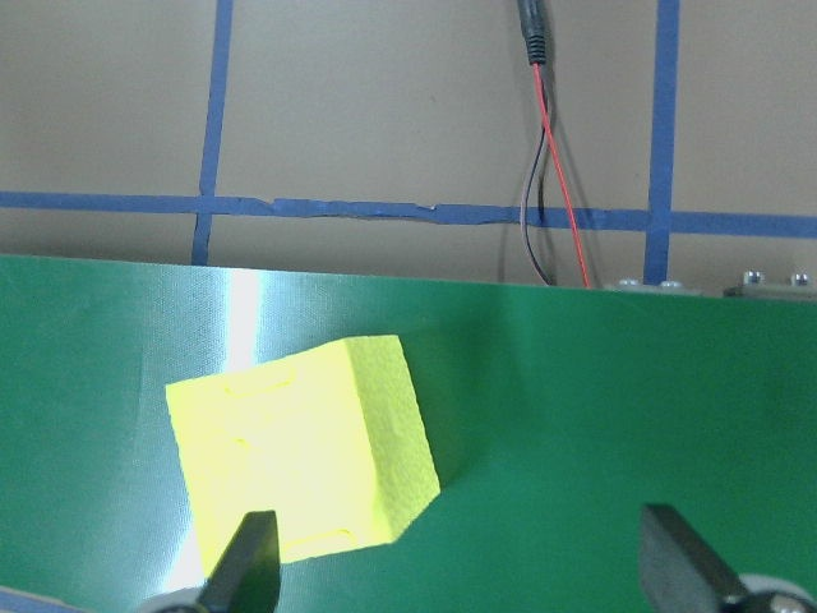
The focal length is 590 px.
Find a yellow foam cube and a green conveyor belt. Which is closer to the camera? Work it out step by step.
Yellow foam cube: at (305, 450), depth ≈ 16.9 cm
Green conveyor belt: at (613, 410), depth ≈ 20.3 cm
Compare the depths: 16.9 < 20.3
Closer to the camera: yellow foam cube
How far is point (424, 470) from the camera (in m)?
0.20
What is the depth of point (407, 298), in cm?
22.3
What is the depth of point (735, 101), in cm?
27.3
